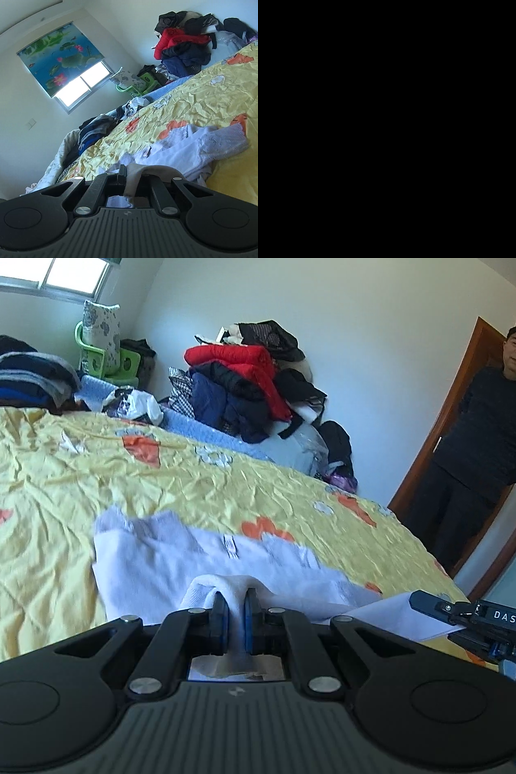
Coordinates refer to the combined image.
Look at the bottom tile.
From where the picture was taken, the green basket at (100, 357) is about 5.2 feet away.
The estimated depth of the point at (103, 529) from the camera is 1.0 feet.
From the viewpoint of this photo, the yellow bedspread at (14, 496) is 1.0 feet away.
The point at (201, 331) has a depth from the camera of 6.9 feet.
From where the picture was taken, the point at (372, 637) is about 0.3 feet away.
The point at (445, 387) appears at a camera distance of 5.9 feet.
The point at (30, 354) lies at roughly 1.6 feet from the camera.
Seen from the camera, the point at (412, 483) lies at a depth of 6.7 feet.
